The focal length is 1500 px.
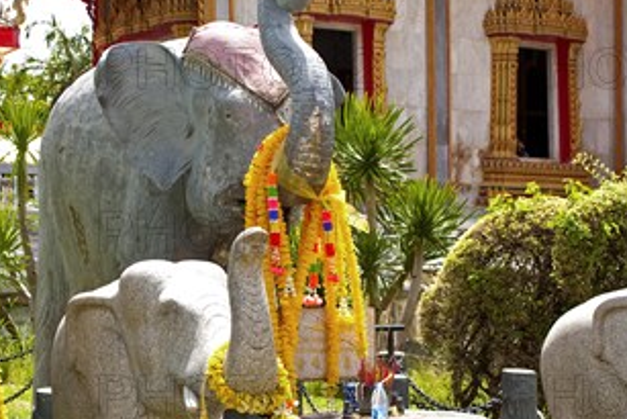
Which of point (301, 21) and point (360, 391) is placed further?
point (301, 21)

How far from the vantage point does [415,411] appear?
7117mm

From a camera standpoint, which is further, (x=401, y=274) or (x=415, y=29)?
(x=415, y=29)

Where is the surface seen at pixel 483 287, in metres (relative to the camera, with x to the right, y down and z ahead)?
(1.08, 0.50, 9.62)

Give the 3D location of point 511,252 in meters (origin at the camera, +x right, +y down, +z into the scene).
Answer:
(1.27, 0.28, 9.65)

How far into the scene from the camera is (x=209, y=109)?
6693 mm

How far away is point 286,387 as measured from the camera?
482 centimetres

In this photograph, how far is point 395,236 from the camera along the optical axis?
11.8 m

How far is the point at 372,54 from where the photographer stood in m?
16.8

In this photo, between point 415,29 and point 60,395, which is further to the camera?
point 415,29

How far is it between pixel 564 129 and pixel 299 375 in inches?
441

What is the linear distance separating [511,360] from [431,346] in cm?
66

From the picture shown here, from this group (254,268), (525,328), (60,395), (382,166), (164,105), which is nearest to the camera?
(254,268)

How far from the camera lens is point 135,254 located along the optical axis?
6706mm

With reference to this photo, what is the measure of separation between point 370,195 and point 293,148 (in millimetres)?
5442

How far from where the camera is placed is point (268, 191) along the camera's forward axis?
20.3 feet

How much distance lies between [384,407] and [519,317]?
118 inches

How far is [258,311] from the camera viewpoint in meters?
4.56

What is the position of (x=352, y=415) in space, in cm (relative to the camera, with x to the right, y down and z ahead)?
(18, 93, 674)

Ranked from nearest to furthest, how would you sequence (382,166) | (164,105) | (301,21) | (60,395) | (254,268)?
(254,268) → (60,395) → (164,105) → (382,166) → (301,21)

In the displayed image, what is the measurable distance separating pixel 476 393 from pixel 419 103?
7541 millimetres

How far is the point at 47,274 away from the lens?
25.3ft

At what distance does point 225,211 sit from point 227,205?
3cm
